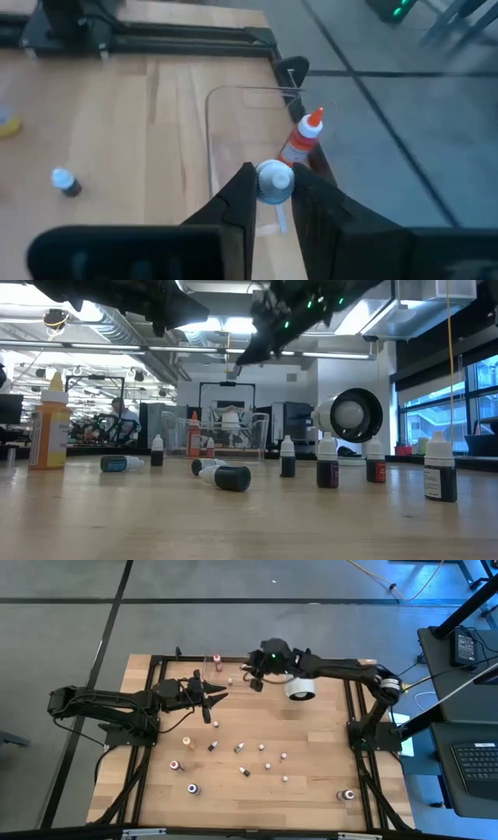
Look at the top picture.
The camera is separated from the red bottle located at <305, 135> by 28 cm.
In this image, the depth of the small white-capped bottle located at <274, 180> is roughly 9 cm.
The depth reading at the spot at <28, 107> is 34 cm.
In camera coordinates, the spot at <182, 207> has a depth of 30 cm.
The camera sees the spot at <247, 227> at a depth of 6 cm.
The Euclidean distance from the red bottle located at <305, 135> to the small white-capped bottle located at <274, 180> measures 19 cm.
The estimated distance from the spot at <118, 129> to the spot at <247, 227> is 33 cm.
